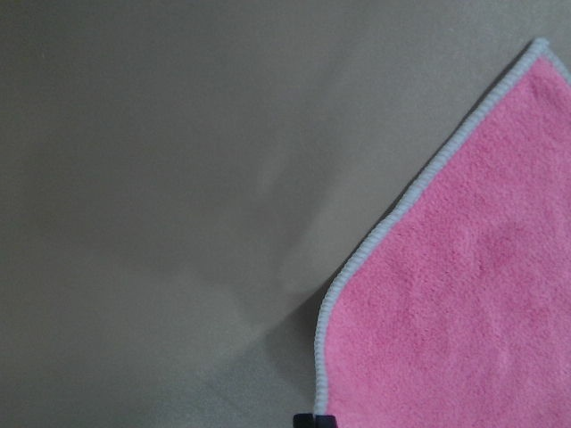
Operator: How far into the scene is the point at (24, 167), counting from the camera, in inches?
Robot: 7
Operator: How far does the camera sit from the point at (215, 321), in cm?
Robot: 19
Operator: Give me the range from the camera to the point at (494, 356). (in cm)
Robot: 23
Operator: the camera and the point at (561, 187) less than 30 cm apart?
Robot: yes
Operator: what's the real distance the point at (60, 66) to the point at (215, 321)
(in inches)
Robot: 5
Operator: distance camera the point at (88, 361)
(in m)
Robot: 0.19
